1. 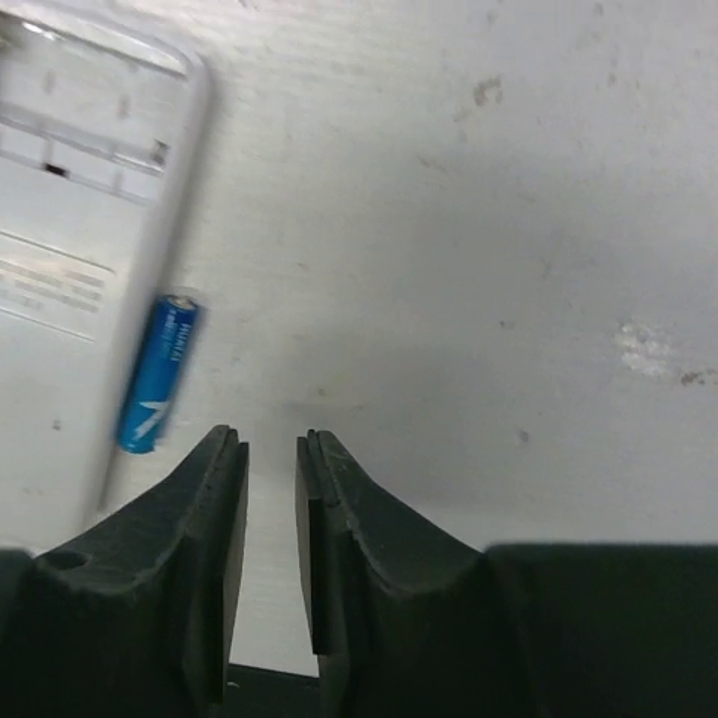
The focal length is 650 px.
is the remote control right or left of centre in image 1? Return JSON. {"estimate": "left"}
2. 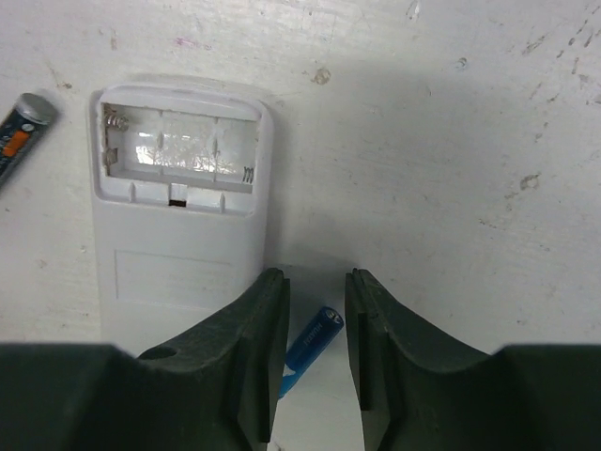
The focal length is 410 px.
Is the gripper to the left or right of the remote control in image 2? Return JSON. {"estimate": "right"}
